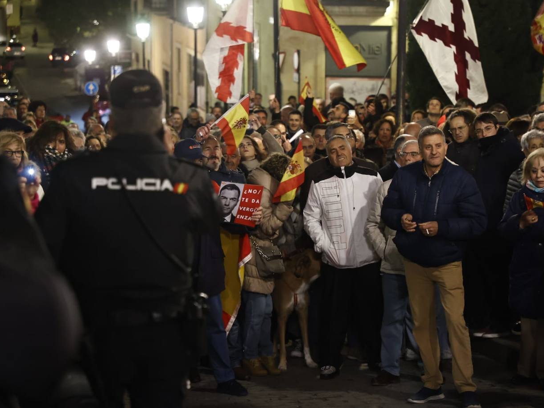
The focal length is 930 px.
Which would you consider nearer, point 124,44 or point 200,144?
point 200,144

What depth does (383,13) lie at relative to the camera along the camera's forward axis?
35059 mm

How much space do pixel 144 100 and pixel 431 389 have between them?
15.6 feet

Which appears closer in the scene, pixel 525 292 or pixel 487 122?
pixel 525 292

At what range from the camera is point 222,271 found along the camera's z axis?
317 inches

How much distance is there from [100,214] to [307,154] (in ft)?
24.9

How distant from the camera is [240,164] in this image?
32.6 feet

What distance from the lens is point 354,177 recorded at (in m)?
8.91

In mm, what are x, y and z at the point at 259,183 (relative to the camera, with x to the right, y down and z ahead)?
(-118, -193, 8968)

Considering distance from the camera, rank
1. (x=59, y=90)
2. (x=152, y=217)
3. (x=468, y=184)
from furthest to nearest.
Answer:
1. (x=59, y=90)
2. (x=468, y=184)
3. (x=152, y=217)

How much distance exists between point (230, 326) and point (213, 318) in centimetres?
79

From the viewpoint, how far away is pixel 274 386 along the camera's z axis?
8579 millimetres

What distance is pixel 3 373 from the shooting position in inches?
74.6

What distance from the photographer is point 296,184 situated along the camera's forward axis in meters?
8.97

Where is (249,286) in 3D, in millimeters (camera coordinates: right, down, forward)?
(-215, 786, 8865)

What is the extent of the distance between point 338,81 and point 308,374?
25016mm

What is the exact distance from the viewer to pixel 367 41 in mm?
35177

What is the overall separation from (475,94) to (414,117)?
12.1 ft

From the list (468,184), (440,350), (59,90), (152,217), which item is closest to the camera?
(152,217)

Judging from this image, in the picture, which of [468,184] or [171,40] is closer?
[468,184]

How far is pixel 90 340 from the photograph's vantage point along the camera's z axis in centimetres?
374

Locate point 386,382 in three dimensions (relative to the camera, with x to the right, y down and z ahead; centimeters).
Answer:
(104, 163, 848)

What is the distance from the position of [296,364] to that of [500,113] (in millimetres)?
4637
